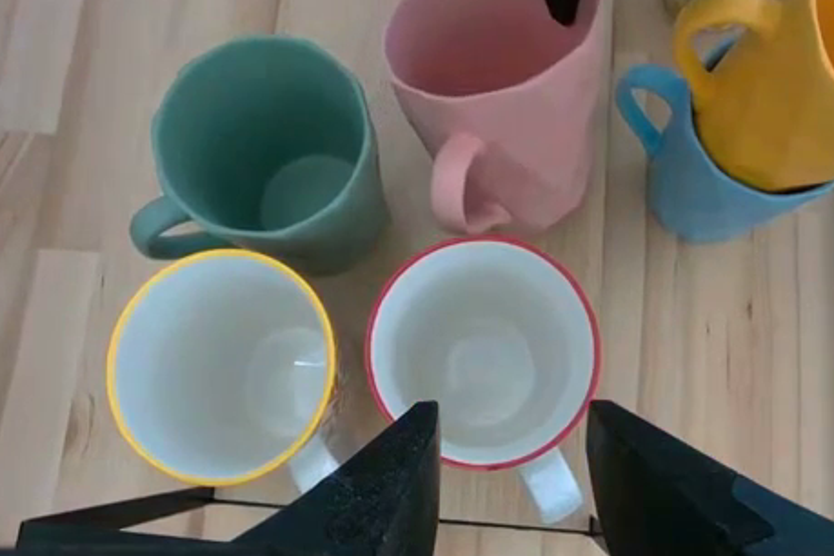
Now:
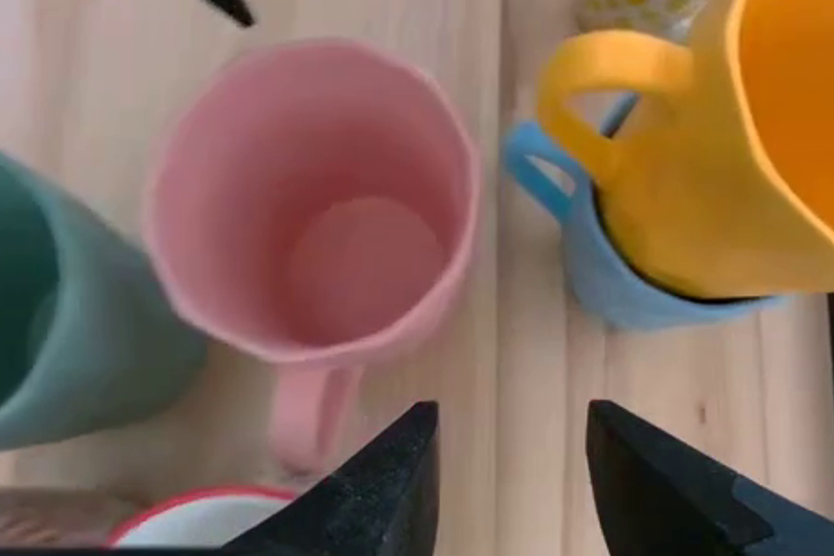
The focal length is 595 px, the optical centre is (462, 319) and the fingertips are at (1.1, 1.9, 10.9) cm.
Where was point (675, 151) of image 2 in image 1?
[763, 71]
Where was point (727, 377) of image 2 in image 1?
[770, 281]
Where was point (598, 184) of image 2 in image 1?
[697, 107]
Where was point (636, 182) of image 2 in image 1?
[730, 99]
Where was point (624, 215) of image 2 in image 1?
[716, 128]
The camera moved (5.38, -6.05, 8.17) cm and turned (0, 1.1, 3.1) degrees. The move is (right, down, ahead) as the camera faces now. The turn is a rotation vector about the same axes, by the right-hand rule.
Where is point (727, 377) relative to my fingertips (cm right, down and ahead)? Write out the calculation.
In image 1: (770, 281)
Lens distortion: small
Without the rotation = (770, 281) rotated by (0, -1.1, -3.1) degrees = (753, 265)
Shift in y = 265 − 377 = -112 px
Pixels from centre = 265 − 319 = -54 px
Depth = (focal length × move down − pixels from centre × move ahead) ÷ shift = (595 × (-6.05) − (-54) × 8.17) ÷ (-112) = (-3599.75 − (-441.18)) ÷ (-112) = -3158.57 ÷ (-112) = 28.2 cm
Right of the camera = (x − centre x) × depth ÷ focal length = (727 − 462) × 28.2 ÷ 595 = 12.6 cm
Down from the camera = (y − centre y) × depth ÷ focal length = (377 − 319) × 28.2 ÷ 595 = 2.7 cm
Offset = (right, down, depth) − fingertips = (12.6, 2.7, 28.2) − (1.1, 1.9, 10.9) = (11.5, 0.8, 17.3) cm
Between the fingers? no
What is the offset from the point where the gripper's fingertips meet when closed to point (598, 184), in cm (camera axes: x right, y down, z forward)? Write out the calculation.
In image 1: (697, 107)
Lens distortion: small
Without the rotation = (697, 107) rotated by (0, -1.1, -3.1) degrees = (672, 97)
Shift in y = 97 − 184 = -87 px
Pixels from centre = 97 − 319 = -222 px
Depth = (focal length × move down − pixels from centre × move ahead) ÷ shift = (595 × (-6.05) − (-222) × 8.17) ÷ (-87) = (-3599.75 − (-1813.74)) ÷ (-87) = -1786.01 ÷ (-87) = 20.5 cm
Right of the camera = (x − centre x) × depth ÷ focal length = (598 − 462) × 20.5 ÷ 595 = 4.7 cm
Down from the camera = (y − centre y) × depth ÷ focal length = (184 − 319) × 20.5 ÷ 595 = -4.7 cm
Offset = (right, down, depth) − fingertips = (4.7, -4.7, 20.5) − (1.1, 1.9, 10.9) = (3.6, -6.6, 9.6) cm
Between the fingers? no
